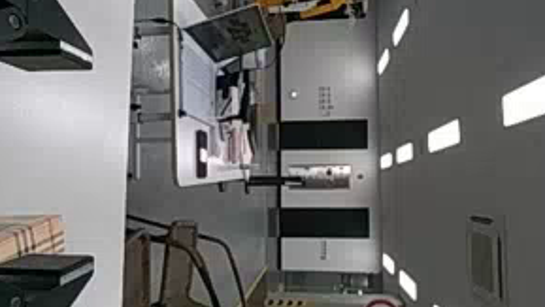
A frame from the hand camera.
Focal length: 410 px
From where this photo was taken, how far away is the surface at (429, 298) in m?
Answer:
From the lens, the surface at (429, 298) is about 5.84 metres away.
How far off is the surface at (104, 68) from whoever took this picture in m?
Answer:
The picture puts the surface at (104, 68) at a depth of 0.54 metres.
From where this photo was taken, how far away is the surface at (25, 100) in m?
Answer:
Seen from the camera, the surface at (25, 100) lies at a depth of 0.39 metres.
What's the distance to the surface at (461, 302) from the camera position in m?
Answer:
The z-distance from the camera to the surface at (461, 302) is 4.56 metres.
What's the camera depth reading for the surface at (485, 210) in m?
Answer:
The camera sees the surface at (485, 210) at a depth of 3.97 metres.
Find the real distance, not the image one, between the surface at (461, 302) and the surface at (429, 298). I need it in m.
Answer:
Measured in 3D, the distance from the surface at (461, 302) to the surface at (429, 298) is 1.35 metres.
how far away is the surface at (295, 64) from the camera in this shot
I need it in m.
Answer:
The range from the camera to the surface at (295, 64) is 9.53 metres.
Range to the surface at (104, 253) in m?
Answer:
The camera is separated from the surface at (104, 253) by 0.53 metres.
